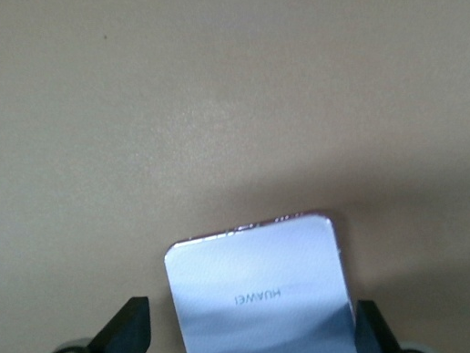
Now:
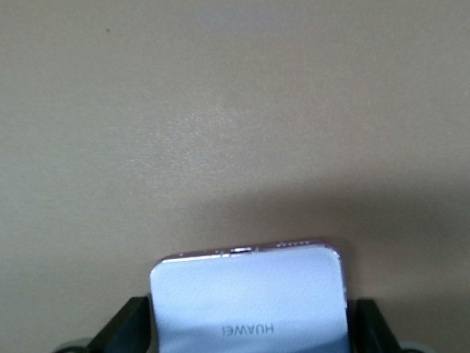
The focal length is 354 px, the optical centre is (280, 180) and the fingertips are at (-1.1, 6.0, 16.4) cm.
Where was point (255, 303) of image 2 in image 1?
[261, 273]
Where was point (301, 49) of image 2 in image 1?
[283, 42]
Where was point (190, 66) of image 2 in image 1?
[183, 64]
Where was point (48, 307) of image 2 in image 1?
[72, 292]
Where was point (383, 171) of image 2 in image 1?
[365, 149]
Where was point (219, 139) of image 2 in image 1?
[215, 129]
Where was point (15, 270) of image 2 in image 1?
[40, 261]
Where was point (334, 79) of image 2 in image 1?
[315, 67]
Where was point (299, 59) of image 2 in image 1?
[282, 52]
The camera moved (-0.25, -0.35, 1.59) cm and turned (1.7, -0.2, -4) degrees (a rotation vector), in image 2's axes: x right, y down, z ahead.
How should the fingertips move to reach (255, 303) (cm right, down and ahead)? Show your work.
In image 1: (261, 273)
Lens distortion: small
With the camera's turn undone = (261, 273) rotated by (-1.7, 0.2, 4) degrees = (255, 283)
Disparity in y = 283 - 303 = -20 px
Pixels from centre = 283 - 180 = 103 px
Depth = (focal length × move down - pixels from centre × move ahead) / disparity = (354 × (-0.35) - 103 × 1.59) / (-20) = (-123.9 - 163.77) / (-20) = -287.67 / (-20) = 14.4 cm
Right of the camera = (x - centre x) × depth / focal length = (255 - 280) × 14.4 / 354 = -1.0 cm
Down from the camera = (y - centre y) × depth / focal length = (303 - 180) × 14.4 / 354 = 5.0 cm
From the fingertips = (right, down, depth) - fingertips = (-1.0, 5.0, 14.4) - (-1.1, 6.0, 16.4) = (0.1, -1.0, -2.0) cm
Would closing now pinch that exact spot? maybe
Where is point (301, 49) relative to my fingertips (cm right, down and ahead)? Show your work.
In image 1: (283, 42)
Lens distortion: small
With the camera's turn undone = (283, 42) rotated by (-1.7, 0.2, 4) degrees = (293, 55)
Disparity in x = 293 - 301 = -8 px, too small to triangulate
Estimated depth ≈ 14.9 cm
Right of the camera = (x - centre x) × depth / focal length = (301 - 280) × 14.9 / 354 = 0.9 cm
Down from the camera = (y - centre y) × depth / focal length = (49 - 180) × 14.9 / 354 = -5.5 cm
From the fingertips = (right, down, depth) - fingertips = (0.9, -5.5, 14.9) - (-1.1, 6.0, 16.4) = (2.0, -11.5, -1.5) cm
Would closing now pinch that exact spot? no
